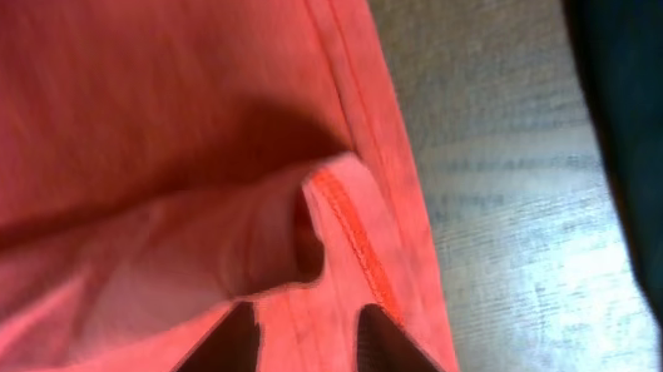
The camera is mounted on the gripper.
Operator: camera to the hem at (335, 251) distance pls
Robot: 123 mm.
Operator: Where along the depth axis is the spot at pixel (40, 118), counting from the camera?
Robot: 118 mm.
Operator: Looking at this photo, what's the depth of the spot at pixel (563, 211)?
Robot: 118 mm.
